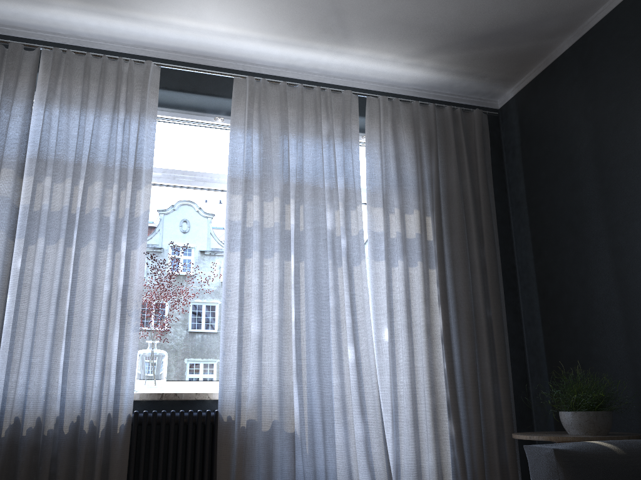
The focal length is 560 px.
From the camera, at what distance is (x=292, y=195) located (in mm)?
3412

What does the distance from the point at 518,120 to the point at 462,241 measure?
1.10 m

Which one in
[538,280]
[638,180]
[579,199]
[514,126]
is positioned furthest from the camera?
[514,126]

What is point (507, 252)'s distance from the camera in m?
3.94

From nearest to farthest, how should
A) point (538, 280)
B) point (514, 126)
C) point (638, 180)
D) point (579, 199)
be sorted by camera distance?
point (638, 180) → point (579, 199) → point (538, 280) → point (514, 126)

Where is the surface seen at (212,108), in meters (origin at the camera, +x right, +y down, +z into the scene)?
(-0.74, -0.96, 3.78)

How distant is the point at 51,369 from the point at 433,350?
2102 mm

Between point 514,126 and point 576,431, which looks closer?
point 576,431

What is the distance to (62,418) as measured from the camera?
2.70 metres

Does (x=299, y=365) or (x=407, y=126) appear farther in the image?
(x=407, y=126)

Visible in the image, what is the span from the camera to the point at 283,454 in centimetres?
294

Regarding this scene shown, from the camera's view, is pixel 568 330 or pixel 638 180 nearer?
pixel 638 180

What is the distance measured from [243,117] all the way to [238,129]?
0.29ft

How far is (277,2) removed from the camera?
10.5 ft

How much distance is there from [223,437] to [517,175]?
2676 millimetres

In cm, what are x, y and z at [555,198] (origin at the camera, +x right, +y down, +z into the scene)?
(152, -33, 358)

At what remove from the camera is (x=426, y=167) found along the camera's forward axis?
3.74 meters

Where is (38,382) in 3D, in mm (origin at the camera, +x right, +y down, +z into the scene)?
(-1392, 662, 2739)

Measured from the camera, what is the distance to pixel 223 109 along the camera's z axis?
149 inches

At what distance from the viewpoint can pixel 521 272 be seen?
3.87 m

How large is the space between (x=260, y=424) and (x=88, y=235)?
1370 mm

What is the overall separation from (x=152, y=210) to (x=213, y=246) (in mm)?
447

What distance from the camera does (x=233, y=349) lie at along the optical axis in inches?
120
